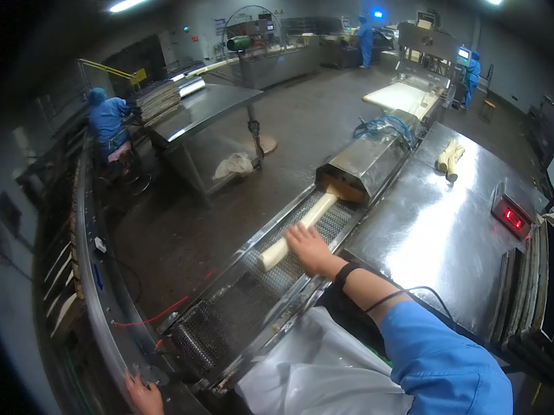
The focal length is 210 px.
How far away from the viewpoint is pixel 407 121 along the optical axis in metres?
0.84

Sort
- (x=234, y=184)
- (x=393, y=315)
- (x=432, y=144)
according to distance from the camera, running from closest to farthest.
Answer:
(x=393, y=315) → (x=432, y=144) → (x=234, y=184)

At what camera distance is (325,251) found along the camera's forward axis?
20.80 inches

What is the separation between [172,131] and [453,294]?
168.7cm

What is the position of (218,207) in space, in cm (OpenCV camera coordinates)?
(-50.3, -0.6, 179.1)

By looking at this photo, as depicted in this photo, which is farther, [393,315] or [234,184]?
[234,184]

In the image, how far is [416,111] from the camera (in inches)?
42.50

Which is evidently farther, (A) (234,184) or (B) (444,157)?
(A) (234,184)

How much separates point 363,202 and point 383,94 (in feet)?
3.62

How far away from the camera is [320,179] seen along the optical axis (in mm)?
734

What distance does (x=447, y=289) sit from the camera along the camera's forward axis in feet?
1.46

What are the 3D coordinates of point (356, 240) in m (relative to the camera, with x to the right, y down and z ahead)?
(0.235, 0.099, 0.601)

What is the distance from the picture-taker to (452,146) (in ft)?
2.63

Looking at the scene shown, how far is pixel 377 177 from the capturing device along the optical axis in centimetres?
63.5

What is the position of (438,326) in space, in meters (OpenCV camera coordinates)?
(0.211, 0.159, 0.189)

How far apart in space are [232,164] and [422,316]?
1800 mm

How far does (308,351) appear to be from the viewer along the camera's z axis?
52.0cm

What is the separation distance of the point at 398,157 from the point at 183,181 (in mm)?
1788

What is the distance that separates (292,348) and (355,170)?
0.60m

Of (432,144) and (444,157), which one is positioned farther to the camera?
(432,144)

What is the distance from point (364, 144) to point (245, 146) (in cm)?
153.6

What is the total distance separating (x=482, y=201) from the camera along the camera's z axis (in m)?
0.61

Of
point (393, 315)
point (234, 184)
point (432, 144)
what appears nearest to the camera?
point (393, 315)
